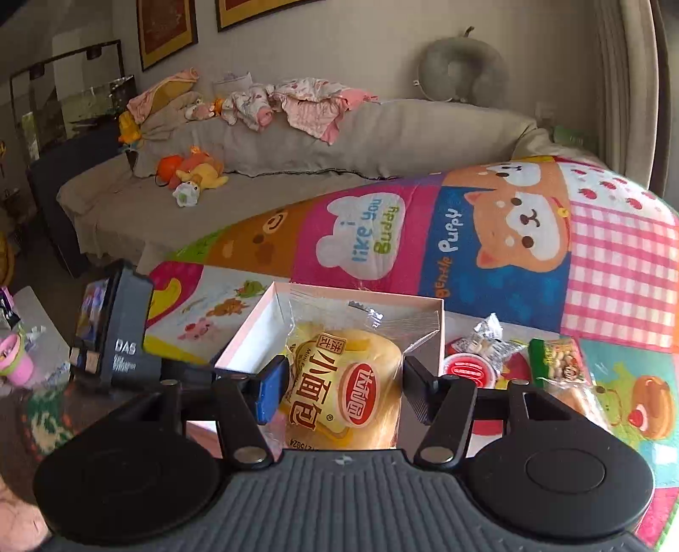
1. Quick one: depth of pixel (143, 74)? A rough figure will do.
Depth: 62 in.
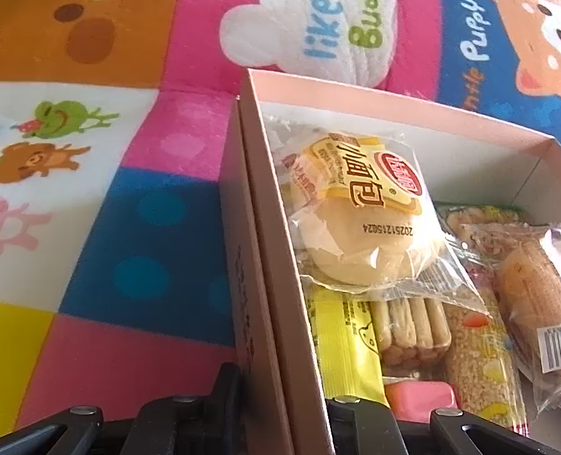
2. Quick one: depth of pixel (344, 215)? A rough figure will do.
Depth: 6 in.
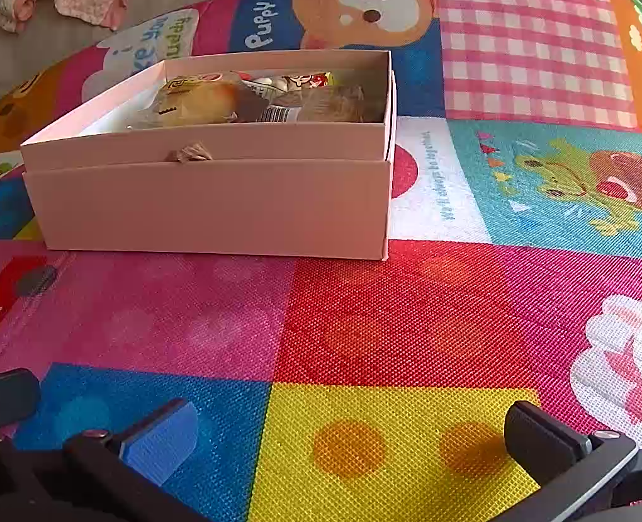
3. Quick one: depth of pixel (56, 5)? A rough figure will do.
Depth: 37 in.
